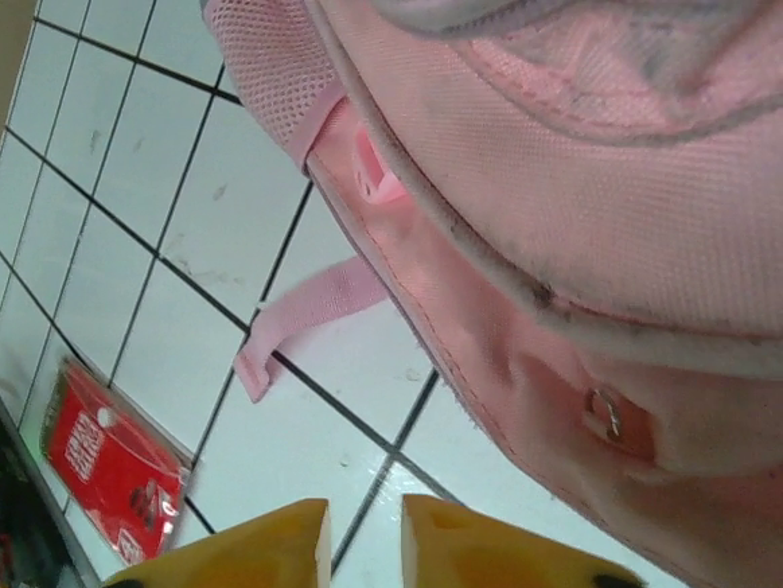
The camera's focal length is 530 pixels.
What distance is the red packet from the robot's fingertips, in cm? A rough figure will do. Distance from the claw tips to the red packet is estimated at 28 cm.
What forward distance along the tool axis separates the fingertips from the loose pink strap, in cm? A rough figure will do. The forward distance from the fingertips along the gripper's axis to the loose pink strap is 15 cm.
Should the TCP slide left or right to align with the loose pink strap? To center on the loose pink strap, the arm must translate left.
